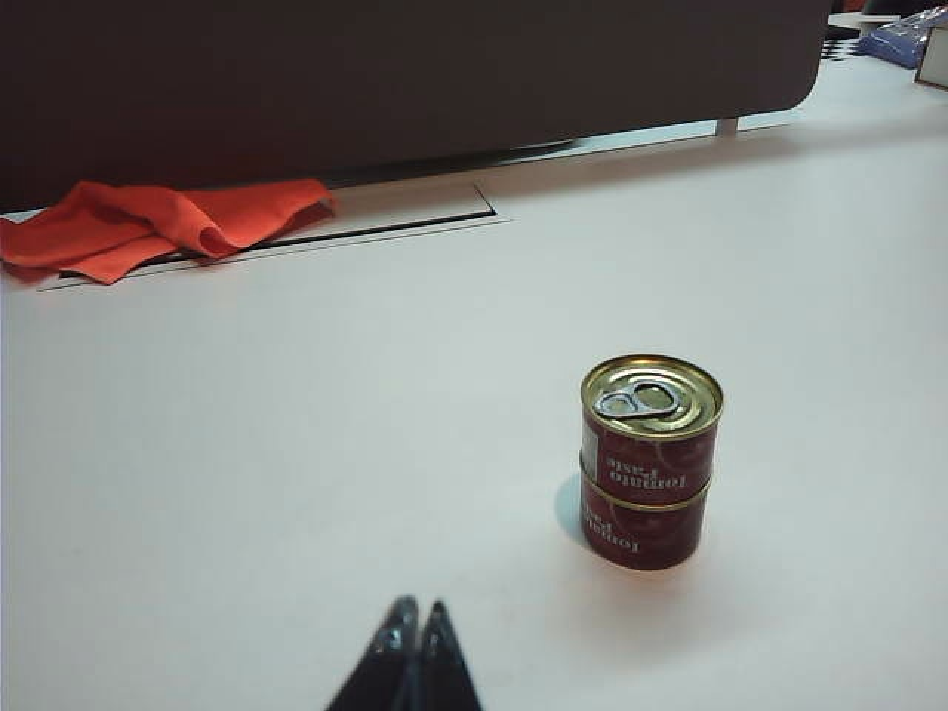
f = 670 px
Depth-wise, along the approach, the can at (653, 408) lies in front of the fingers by 15 centimetres.
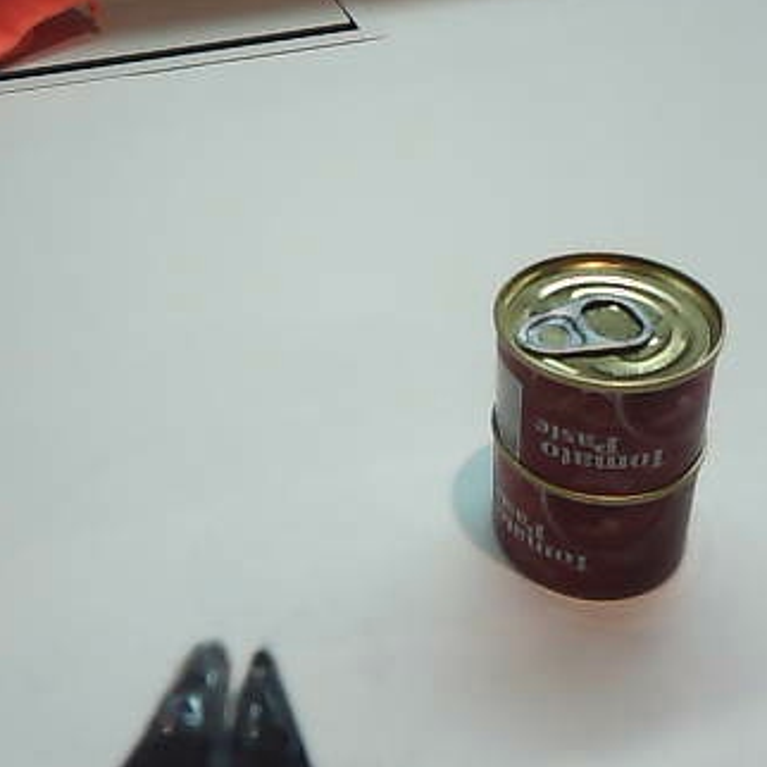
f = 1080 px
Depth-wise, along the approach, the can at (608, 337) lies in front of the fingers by 15 centimetres.
